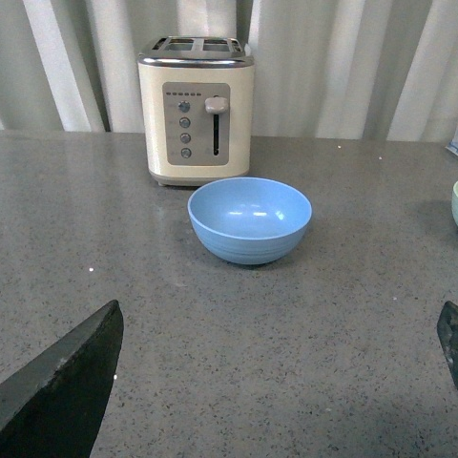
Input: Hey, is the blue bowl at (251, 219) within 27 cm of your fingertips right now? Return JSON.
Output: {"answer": false}
